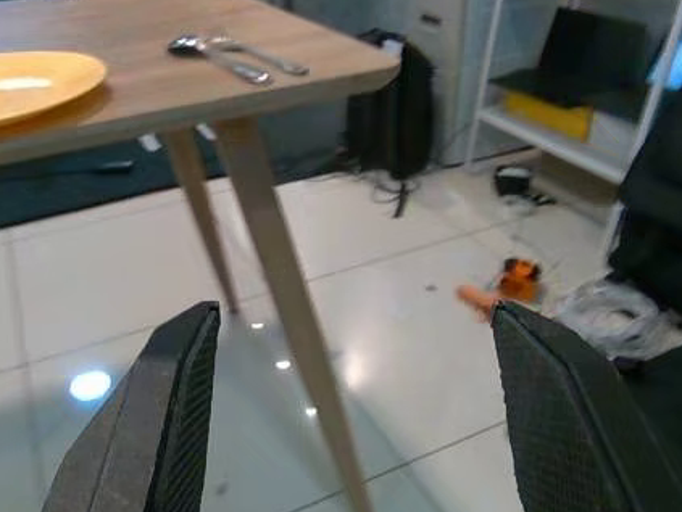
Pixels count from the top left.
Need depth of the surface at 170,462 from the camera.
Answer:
0.072 m
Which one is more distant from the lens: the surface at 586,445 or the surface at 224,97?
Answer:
the surface at 224,97
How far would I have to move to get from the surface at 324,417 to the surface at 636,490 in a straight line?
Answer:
0.775 m
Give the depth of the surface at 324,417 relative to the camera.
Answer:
0.824 m
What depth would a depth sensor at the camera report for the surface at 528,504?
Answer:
0.098 m
